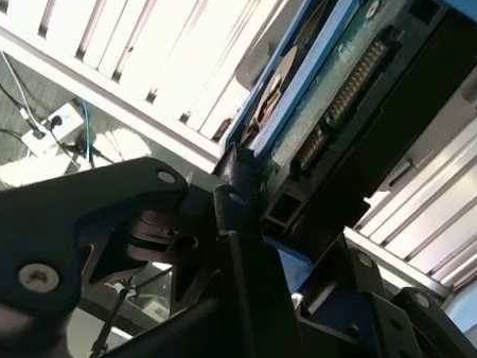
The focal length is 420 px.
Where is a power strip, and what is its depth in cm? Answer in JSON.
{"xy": [65, 121], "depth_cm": 135.5}
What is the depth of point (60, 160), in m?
1.431
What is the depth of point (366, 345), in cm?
9.1
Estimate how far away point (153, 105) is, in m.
0.443
